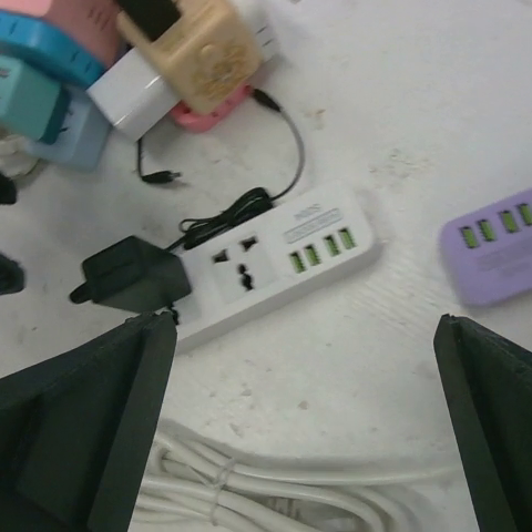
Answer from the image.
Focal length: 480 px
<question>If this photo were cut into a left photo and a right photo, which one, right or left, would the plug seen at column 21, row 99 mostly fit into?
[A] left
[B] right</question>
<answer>A</answer>
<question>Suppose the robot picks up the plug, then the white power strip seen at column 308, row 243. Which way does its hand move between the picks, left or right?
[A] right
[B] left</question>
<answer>A</answer>
